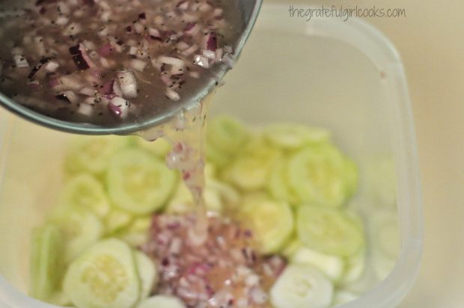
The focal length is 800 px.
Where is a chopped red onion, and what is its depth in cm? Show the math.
Position in the image: (128, 84)
Edges: (123, 71), (132, 98)
Size in pixels = √((132 - 123)² + (98 - 71)²) = 28 px
Physical size ≈ 1.2 cm
Distance from the camera = focal length · physical size / size in pixels = 800 · 1.2 / 28 = 34.3 cm
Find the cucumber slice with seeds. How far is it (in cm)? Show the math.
Position in the image: (46, 262)
Edges: (43, 300), (49, 224)
Size in pixels = √((49 - 43)² + (300 - 224)²) = 76 px
Physical size ≈ 4.0 cm
Distance from the camera = focal length · physical size / size in pixels = 800 · 4.0 / 76 = 42.1 cm
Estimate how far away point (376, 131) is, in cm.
45.4
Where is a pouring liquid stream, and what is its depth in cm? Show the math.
Position in the image: (188, 155)
Edges: (182, 111), (200, 244)
Size in pixels = √((200 - 182)² + (244 - 111)²) = 134 px
Physical size ≈ 6.8 cm
Distance from the camera = focal length · physical size / size in pixels = 800 · 6.8 / 134 = 40.6 cm
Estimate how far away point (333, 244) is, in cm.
44.3
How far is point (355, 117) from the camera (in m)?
0.48
